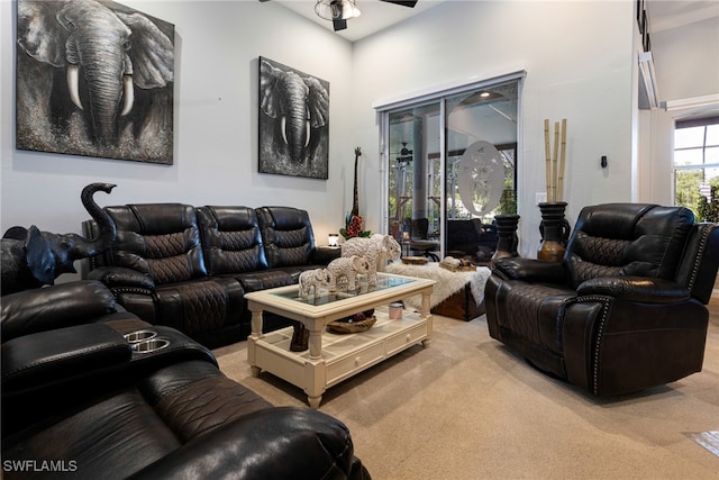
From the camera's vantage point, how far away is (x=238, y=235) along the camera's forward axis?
3504 millimetres

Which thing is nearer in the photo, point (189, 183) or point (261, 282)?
point (261, 282)

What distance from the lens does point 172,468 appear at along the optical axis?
0.49 meters

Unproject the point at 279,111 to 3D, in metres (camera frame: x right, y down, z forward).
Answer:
(-0.99, -1.57, 4.32)

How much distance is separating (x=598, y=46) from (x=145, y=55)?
4.24m

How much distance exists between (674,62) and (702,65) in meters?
0.31

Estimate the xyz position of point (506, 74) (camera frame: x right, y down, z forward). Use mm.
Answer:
(1611, -1814, 3873)

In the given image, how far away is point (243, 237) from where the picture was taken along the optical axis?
3516 millimetres

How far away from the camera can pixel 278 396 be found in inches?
80.4

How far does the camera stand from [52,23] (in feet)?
9.02

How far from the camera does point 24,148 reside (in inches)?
105

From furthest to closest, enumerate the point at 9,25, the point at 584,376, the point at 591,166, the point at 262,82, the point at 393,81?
the point at 393,81 → the point at 262,82 → the point at 591,166 → the point at 9,25 → the point at 584,376

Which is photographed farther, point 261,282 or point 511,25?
point 511,25

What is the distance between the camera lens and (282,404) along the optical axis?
6.46ft

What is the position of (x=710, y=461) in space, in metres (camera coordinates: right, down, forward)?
(1.50, 0.94, 1.50)

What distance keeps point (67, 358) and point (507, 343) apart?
8.30 ft

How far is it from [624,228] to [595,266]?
1.06 feet

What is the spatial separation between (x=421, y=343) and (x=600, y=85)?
2.95 m

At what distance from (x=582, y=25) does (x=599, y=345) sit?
3192 millimetres

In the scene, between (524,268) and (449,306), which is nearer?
(524,268)

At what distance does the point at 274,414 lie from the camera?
1.99ft

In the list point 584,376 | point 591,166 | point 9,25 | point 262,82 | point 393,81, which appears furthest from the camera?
point 393,81

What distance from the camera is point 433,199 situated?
15.6ft
